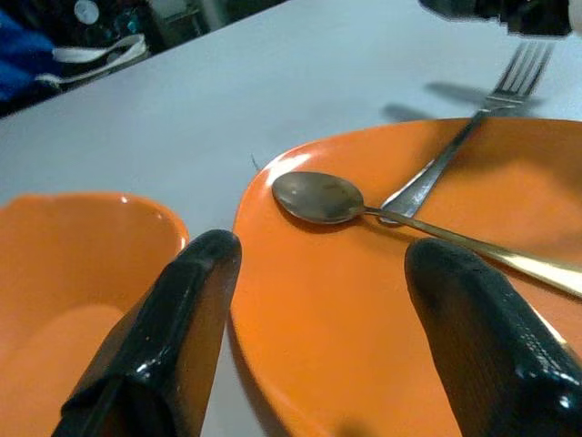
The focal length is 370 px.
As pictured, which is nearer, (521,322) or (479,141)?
(521,322)

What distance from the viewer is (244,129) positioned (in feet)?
1.130

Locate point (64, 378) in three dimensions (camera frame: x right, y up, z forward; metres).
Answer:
(-0.125, -0.085, 0.199)

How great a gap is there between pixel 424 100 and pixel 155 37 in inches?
25.95

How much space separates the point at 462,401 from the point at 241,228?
6.73 inches

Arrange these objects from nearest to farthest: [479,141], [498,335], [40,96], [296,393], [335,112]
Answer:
[498,335], [296,393], [479,141], [335,112], [40,96]

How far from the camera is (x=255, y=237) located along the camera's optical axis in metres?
0.224

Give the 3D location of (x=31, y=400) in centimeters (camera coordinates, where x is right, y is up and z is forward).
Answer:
(-14.1, -9.5, 19.7)

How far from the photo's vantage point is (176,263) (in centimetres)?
7.9

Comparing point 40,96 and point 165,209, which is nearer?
point 165,209

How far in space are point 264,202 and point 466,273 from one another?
177 mm

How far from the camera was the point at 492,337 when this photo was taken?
0.063 meters

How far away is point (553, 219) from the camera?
18.9cm

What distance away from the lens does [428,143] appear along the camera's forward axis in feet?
0.807

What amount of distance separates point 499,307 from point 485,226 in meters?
0.147

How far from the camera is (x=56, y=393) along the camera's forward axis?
0.638 ft

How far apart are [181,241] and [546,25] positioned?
21.3 centimetres

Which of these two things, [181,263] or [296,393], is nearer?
[181,263]

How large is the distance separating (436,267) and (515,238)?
0.129m

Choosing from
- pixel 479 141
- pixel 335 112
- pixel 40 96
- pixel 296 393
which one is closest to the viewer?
pixel 296 393

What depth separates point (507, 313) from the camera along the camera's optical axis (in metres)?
0.064

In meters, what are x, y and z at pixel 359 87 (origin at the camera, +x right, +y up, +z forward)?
(0.060, 0.124, 0.344)

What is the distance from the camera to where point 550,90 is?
0.271m
